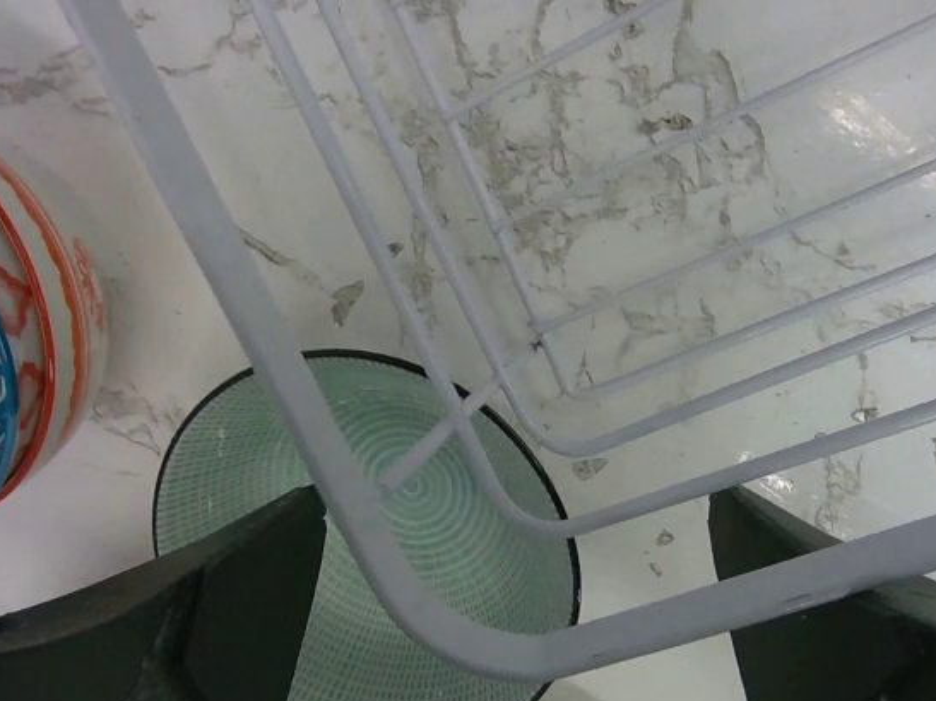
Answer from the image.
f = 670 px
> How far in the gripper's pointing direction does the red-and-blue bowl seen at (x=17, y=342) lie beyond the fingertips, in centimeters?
Roughly 2.8 centimeters.
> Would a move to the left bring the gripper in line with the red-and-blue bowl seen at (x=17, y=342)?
Yes.
